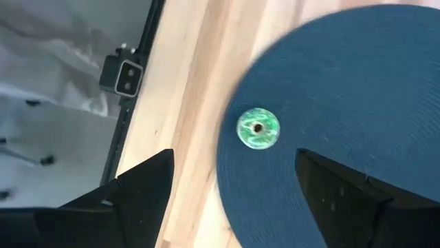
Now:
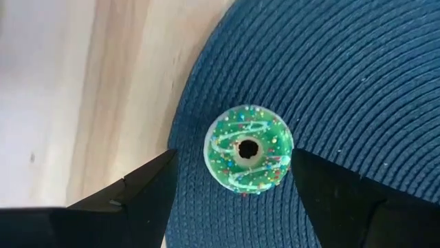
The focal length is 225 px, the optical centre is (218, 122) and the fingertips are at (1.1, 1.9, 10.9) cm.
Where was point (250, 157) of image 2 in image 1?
[259, 131]
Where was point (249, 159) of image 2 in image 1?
[258, 132]
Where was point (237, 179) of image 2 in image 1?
[252, 140]
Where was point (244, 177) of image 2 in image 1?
[255, 139]
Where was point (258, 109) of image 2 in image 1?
[262, 110]
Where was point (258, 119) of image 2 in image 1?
[262, 114]
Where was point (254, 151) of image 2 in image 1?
[260, 128]
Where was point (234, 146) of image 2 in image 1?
[251, 126]
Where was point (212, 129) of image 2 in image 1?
[241, 118]
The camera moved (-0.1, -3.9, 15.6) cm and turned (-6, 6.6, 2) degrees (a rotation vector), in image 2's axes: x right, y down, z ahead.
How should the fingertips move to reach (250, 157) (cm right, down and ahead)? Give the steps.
Same point in image 1: (259, 131)
Lens distortion: small
Corrected for the turn = (259, 131) rotated by (6, -6.6, -2) degrees = (233, 106)
Disparity in y = 106 − 157 = -51 px
Pixels from centre = 106 − 122 = -16 px
Depth = (focal length × move down − pixels from centre × move ahead) / disparity = (225 × (-3.9) − (-16) × 15.6) / (-51) = (-877.5 − (-249.6)) / (-51) = -627.9 / (-51) = 12.3 cm
Right of the camera = (x − centre x) × depth / focal length = (250 − 218) × 12.3 / 225 = 1.7 cm
Down from the camera = (y − centre y) × depth / focal length = (157 − 122) × 12.3 / 225 = 1.9 cm
From the fingertips = (right, down, depth) − fingertips = (1.7, 1.9, 12.3) − (1.1, 1.9, 10.9) = (0.6, 0.0, 1.4) cm
Would closing now pinch that exact spot? maybe
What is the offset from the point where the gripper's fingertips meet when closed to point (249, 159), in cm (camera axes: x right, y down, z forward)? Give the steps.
Same point in image 1: (258, 132)
Lens distortion: small
Corrected for the turn = (258, 132) rotated by (6, -6.6, -2) degrees = (232, 107)
Disparity in y = 107 − 159 = -52 px
Pixels from centre = 107 − 122 = -15 px
Depth = (focal length × move down − pixels from centre × move ahead) / disparity = (225 × (-3.9) − (-15) × 15.6) / (-52) = (-877.5 − (-234)) / (-52) = -643.5 / (-52) = 12.4 cm
Right of the camera = (x − centre x) × depth / focal length = (249 − 218) × 12.4 / 225 = 1.7 cm
Down from the camera = (y − centre y) × depth / focal length = (159 − 122) × 12.4 / 225 = 2.0 cm
From the fingertips = (right, down, depth) − fingertips = (1.7, 2.0, 12.4) − (1.1, 1.9, 10.9) = (0.6, 0.1, 1.5) cm
Would closing now pinch that exact spot? maybe
